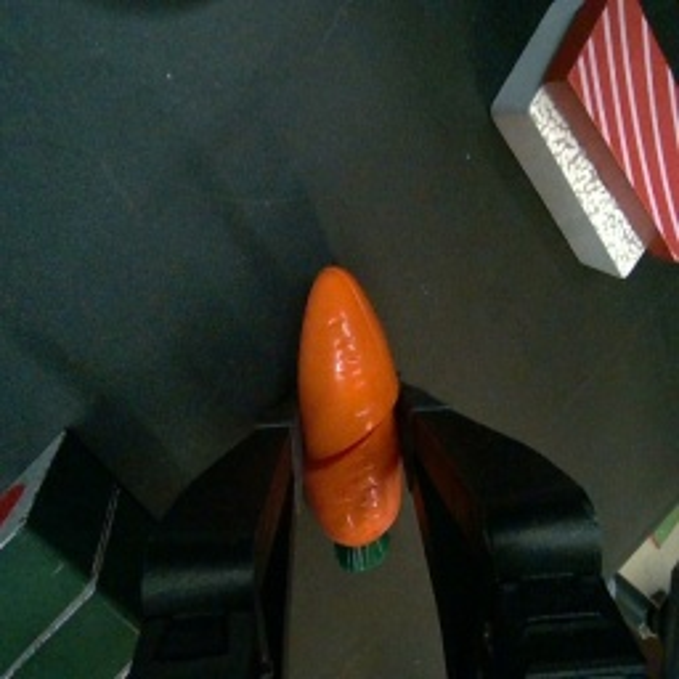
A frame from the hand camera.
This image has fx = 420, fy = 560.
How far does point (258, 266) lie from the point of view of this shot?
~13.7 cm.

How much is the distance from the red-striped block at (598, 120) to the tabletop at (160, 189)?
~13.2 cm.

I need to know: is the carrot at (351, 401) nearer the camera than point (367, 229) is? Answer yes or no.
Yes.

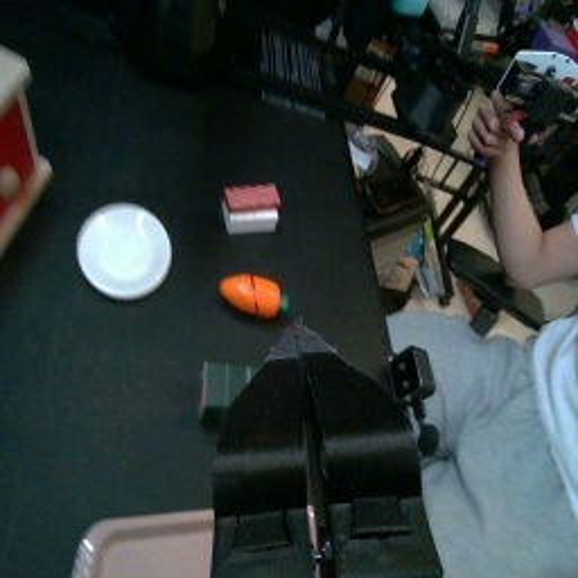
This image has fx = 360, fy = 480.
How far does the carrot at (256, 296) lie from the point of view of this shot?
~41.1 cm.

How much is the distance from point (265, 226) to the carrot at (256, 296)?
~10.4 cm.

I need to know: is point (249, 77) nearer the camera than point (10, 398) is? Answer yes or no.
No.

